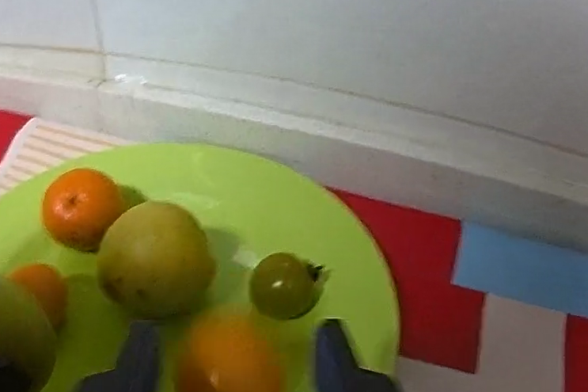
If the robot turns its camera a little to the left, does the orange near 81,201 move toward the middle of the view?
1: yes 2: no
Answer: 1
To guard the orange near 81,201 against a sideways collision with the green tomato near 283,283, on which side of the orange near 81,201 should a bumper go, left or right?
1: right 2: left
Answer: 1
